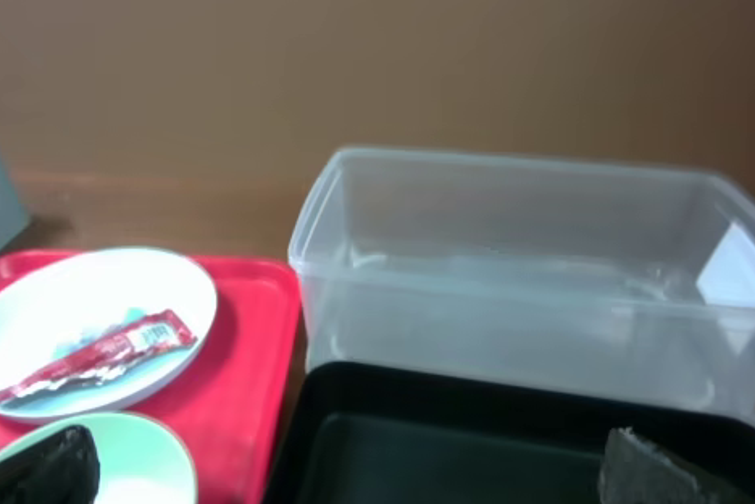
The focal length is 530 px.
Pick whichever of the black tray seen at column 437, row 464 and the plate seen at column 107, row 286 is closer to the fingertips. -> black tray
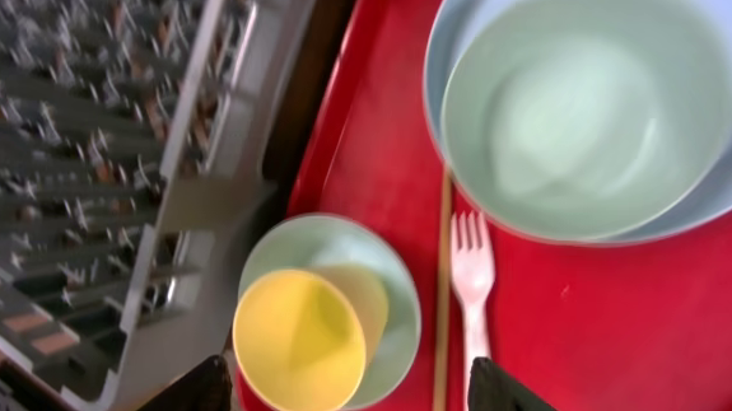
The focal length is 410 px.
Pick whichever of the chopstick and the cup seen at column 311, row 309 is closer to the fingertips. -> cup
